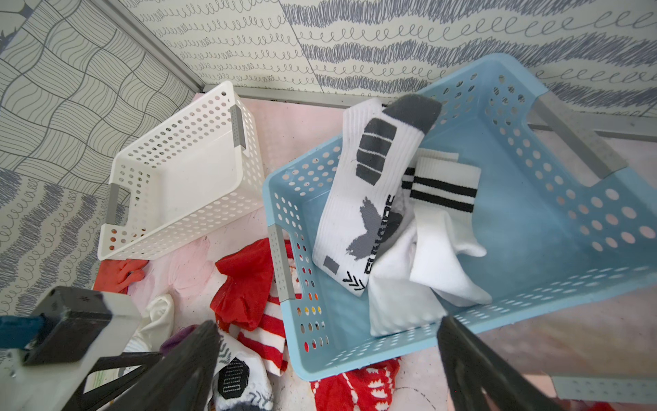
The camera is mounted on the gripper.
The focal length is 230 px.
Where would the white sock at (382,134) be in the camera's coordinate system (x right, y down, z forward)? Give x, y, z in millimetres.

(55, -59, 222)

